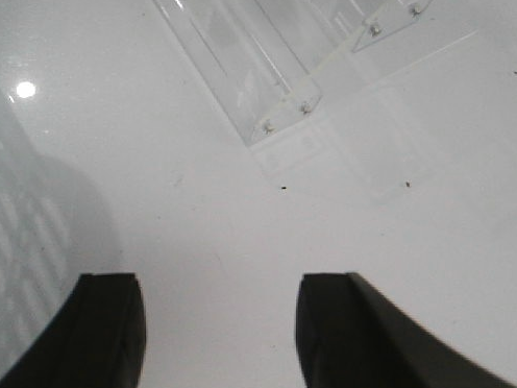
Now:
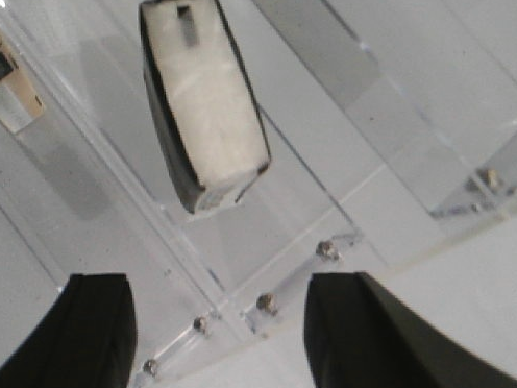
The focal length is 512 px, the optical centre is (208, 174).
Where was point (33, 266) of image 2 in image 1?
[183, 68]
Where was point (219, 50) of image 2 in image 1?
out of view
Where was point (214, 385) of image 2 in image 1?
[305, 167]
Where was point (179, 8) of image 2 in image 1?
out of view
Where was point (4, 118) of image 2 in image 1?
out of view
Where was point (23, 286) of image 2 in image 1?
[175, 79]
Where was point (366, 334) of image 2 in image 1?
on the gripper
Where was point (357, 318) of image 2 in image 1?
on the gripper
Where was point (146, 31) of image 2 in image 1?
out of view
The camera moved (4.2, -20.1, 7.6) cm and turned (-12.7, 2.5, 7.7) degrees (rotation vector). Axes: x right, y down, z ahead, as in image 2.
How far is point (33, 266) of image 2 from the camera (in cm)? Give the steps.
Match in image 1: (183, 68)
Lens distortion: small
Corrected for the turn = (183, 68) rotated by (12.7, -2.5, -7.7) degrees = (135, -52)
Disparity in y = -52 − 266 = -318 px
Pixels from centre = -52 − 174 = -226 px
Depth = (focal length × move down − pixels from centre × move ahead) / disparity = (512 × (-20.1) − (-226) × 7.6) / (-318) = (-10291.2 − (-1717.6)) / (-318) = -8573.6 / (-318) = 27.0 cm
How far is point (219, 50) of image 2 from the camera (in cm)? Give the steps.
Match in image 1: out of view, so can't triangulate
Depth by eye ≈ 14.1 cm
